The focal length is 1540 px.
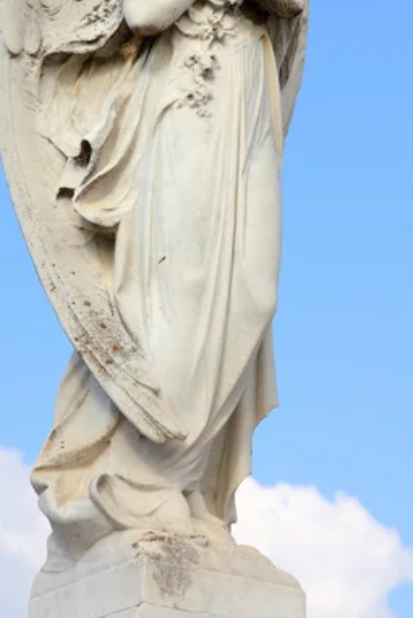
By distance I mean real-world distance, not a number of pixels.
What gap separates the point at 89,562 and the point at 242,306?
4.07 ft

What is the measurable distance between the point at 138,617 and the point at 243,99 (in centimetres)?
238

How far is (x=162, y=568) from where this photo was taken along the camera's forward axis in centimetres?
601

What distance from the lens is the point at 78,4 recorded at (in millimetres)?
7331

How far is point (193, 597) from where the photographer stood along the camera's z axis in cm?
606

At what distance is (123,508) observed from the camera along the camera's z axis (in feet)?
20.5

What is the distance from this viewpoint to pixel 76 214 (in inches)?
271

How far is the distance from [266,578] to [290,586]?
0.13 meters

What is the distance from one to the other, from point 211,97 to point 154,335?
1136 mm

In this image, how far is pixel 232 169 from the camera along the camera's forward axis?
6.70 meters

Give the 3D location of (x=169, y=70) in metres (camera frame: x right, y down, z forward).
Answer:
(-0.17, -1.09, 6.97)

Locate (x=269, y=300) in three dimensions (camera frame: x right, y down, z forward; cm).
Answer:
(27, -4, 665)

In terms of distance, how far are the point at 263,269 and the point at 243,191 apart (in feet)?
1.19

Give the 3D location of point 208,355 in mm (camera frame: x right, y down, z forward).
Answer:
(7, 192, 6425)

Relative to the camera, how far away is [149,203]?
21.9 feet

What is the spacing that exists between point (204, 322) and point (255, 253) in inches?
17.4

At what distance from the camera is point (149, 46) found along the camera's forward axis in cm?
712

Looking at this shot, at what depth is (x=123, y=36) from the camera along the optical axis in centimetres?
714
